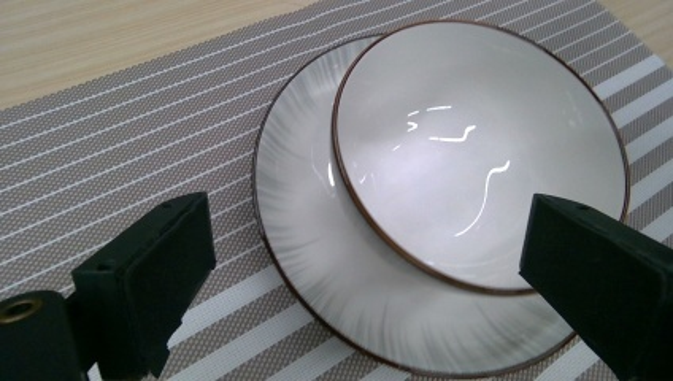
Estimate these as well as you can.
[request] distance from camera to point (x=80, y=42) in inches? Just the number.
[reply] 8.6
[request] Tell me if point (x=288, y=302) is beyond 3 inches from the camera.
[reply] yes
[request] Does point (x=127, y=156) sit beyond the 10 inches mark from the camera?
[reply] no
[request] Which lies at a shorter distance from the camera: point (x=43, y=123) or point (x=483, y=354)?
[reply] point (x=483, y=354)
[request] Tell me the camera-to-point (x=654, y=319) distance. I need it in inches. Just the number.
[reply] 2.4
